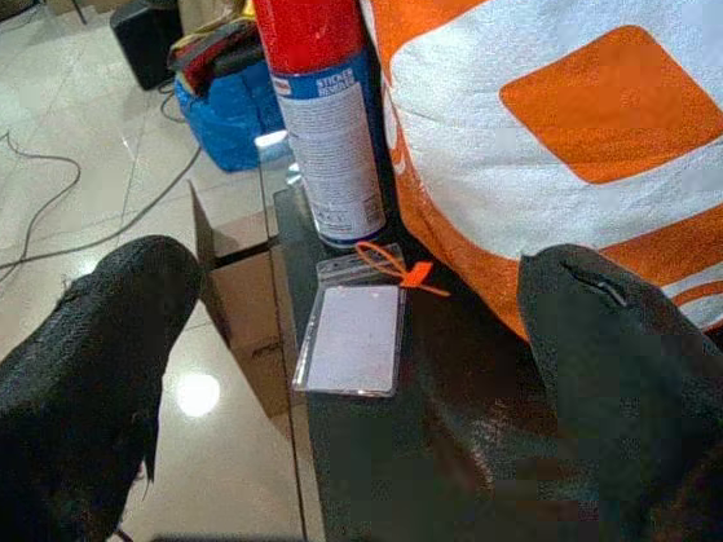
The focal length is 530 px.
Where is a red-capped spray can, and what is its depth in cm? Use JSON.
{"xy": [307, 12], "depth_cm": 30.0}
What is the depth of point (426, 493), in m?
0.277
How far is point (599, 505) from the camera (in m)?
0.074
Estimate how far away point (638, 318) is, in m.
0.069
